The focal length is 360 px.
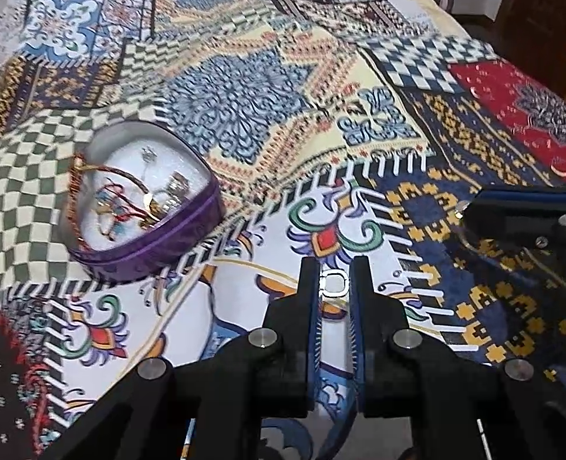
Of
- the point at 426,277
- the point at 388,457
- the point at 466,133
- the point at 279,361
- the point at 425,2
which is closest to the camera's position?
the point at 279,361

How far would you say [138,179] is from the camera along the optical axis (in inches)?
8.05

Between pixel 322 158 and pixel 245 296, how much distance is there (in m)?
0.090

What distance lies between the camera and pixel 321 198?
182mm

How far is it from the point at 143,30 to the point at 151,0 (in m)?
0.106

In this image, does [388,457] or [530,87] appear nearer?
[388,457]

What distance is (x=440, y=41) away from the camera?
32.1 cm

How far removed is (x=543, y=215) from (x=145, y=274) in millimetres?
202

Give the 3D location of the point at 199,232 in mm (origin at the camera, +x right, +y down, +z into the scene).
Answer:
(-48, 2, 207)

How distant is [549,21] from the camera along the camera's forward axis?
1246 mm

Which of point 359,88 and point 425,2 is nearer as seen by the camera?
point 359,88

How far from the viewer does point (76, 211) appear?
0.188 meters

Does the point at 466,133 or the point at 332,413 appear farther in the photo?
the point at 466,133

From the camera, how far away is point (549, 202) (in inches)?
4.45

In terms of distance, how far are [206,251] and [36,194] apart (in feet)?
0.470

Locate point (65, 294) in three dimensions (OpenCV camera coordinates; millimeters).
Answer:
(-133, 43, 190)

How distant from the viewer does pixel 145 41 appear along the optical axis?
0.409 metres

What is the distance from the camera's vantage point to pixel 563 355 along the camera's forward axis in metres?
0.113

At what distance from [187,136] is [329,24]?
243 mm

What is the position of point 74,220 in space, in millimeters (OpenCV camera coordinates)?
(-123, -1, 186)

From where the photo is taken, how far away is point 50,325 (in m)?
0.173

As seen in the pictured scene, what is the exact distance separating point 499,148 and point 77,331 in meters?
0.302

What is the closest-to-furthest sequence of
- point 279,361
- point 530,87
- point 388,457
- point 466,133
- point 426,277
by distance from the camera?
point 279,361 < point 388,457 < point 426,277 < point 466,133 < point 530,87
